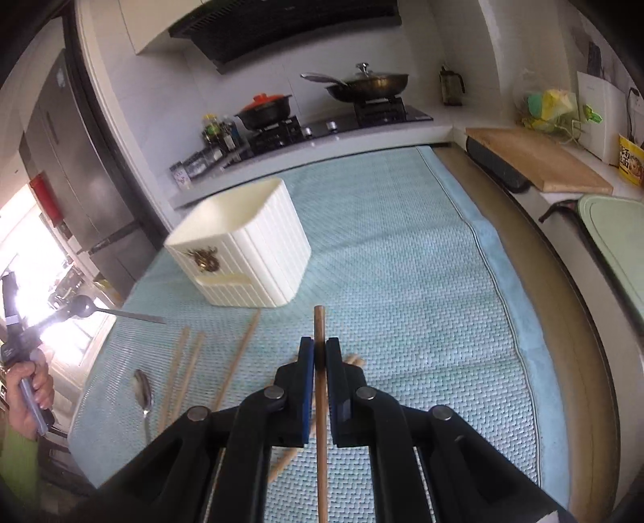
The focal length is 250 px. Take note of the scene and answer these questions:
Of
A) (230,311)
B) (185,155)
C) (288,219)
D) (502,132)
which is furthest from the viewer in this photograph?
(185,155)

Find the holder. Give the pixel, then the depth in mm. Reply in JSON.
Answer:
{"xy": [241, 250], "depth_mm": 259}

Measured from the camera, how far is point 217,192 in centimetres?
78.9

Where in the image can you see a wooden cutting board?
(534, 161)

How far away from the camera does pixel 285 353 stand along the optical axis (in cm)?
26.9

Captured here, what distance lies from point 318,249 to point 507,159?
15.12 inches

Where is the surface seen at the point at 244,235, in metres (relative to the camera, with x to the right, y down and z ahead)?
(-0.076, -0.045, 0.247)

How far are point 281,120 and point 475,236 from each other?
0.874m

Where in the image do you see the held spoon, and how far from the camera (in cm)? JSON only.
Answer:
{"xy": [121, 314], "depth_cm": 45.3}

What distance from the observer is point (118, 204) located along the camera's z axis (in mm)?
793

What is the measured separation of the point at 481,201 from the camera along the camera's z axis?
0.358 meters

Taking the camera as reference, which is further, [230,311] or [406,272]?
[230,311]

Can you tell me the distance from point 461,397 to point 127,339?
0.557 metres

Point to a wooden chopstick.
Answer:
(320, 321)

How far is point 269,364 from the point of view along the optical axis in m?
0.266

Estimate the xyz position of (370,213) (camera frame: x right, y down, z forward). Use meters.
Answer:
(0.092, -0.116, 0.420)

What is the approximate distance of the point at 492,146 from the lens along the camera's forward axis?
34.6 cm

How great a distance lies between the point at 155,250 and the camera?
3.153 ft

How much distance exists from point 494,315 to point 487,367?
0.208ft

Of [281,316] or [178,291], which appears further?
[178,291]

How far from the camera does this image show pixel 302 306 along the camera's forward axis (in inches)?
12.30
